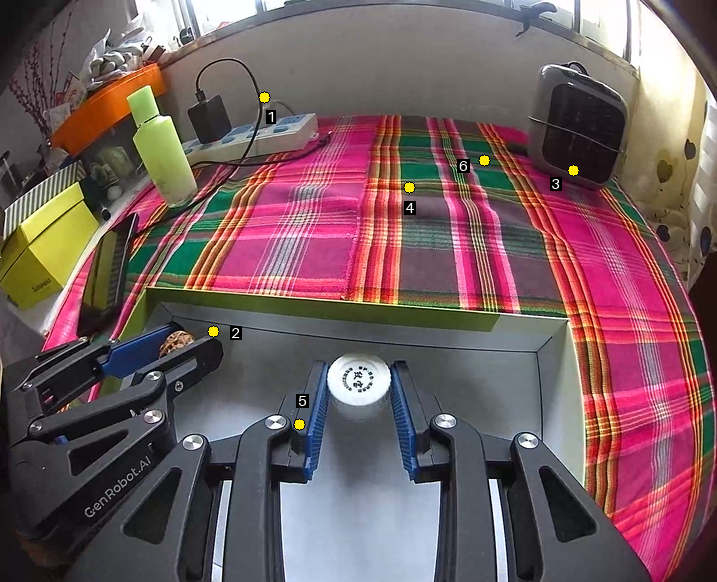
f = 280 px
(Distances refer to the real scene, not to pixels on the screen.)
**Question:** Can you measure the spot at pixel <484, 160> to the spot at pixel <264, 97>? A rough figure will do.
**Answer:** approx 41 cm

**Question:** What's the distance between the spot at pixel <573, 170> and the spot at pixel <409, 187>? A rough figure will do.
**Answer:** Just about 20 cm.

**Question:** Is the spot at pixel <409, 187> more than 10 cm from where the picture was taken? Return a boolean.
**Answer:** true

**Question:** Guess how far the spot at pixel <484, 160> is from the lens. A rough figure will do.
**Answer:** Roughly 25 cm.

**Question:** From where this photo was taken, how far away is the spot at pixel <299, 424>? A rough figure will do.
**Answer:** That's 8 cm.

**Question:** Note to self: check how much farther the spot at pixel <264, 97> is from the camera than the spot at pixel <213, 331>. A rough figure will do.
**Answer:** Close to 23 cm.

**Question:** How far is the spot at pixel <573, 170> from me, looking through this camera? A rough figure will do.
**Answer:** It's about 21 cm away.

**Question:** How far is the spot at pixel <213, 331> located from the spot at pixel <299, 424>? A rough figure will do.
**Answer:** Just about 11 cm.

